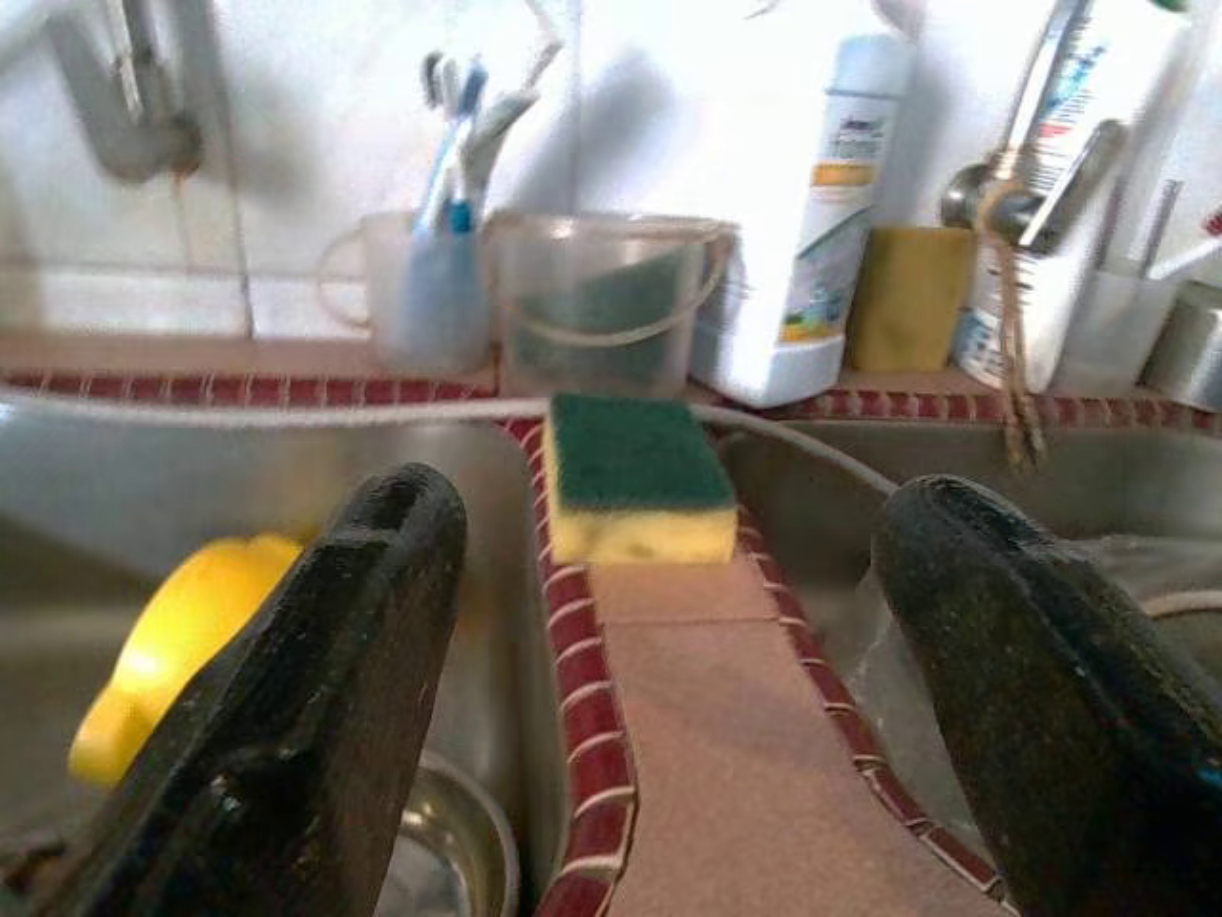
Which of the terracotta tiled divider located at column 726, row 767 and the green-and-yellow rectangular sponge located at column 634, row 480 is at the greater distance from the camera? The green-and-yellow rectangular sponge
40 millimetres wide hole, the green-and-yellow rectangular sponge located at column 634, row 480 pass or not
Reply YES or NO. NO
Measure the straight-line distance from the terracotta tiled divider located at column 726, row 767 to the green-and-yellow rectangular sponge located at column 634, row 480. 114 millimetres
